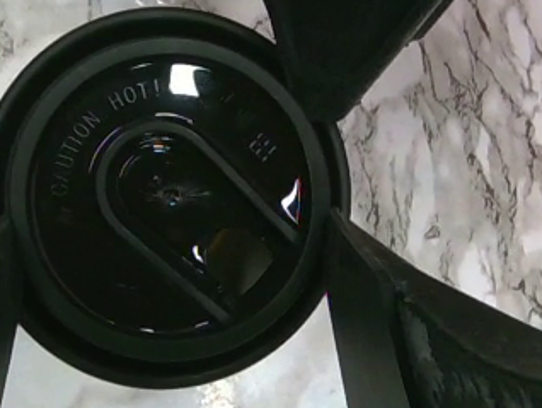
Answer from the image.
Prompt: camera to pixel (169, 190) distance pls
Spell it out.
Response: six inches

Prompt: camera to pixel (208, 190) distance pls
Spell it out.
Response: six inches

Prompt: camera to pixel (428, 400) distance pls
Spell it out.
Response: four inches

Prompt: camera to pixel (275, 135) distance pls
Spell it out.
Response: six inches

